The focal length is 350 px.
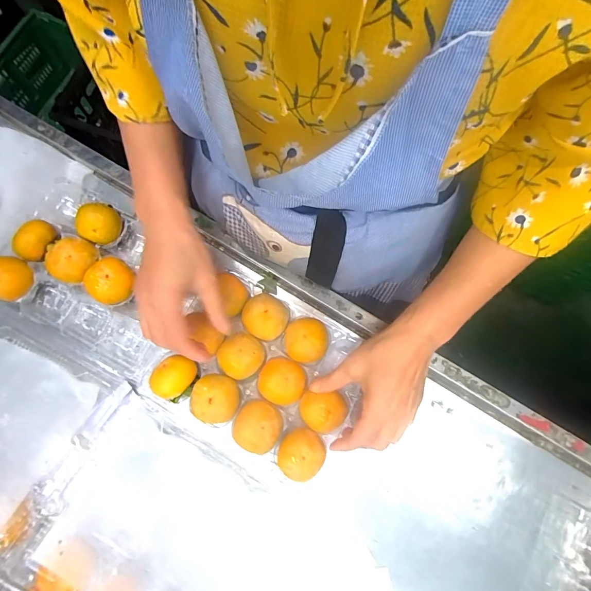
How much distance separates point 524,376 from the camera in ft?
4.244

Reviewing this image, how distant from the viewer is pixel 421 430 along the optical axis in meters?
0.409

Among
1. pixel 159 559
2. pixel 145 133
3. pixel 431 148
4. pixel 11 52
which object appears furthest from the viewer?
pixel 11 52

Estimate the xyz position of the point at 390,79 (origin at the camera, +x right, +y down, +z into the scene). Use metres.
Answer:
(0.047, -0.108, 0.176)

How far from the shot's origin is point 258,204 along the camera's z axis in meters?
0.328

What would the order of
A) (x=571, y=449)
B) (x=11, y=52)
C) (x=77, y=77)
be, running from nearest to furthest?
(x=571, y=449), (x=77, y=77), (x=11, y=52)

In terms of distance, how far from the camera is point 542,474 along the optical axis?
15.87 inches

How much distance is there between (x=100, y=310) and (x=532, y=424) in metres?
0.512

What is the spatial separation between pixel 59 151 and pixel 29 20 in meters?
0.968

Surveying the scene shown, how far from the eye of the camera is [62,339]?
1.367 ft

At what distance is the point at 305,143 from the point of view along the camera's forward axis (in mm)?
255

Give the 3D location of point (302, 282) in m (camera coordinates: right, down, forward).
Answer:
(0.009, -0.016, 0.423)

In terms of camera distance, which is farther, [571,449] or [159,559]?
[571,449]

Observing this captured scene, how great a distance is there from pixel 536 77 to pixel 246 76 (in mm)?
148

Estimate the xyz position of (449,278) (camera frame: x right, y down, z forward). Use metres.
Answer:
(0.138, -0.015, 0.317)

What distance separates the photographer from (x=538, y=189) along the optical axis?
11.08 inches

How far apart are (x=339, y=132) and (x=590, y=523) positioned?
488 mm

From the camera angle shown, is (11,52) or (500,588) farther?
(11,52)

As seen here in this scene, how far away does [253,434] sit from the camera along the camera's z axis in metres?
0.363

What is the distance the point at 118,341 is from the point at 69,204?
0.190 metres

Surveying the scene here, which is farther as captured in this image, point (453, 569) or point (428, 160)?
point (453, 569)

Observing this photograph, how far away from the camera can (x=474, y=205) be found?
32.5 cm

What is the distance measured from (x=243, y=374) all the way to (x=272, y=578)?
213mm
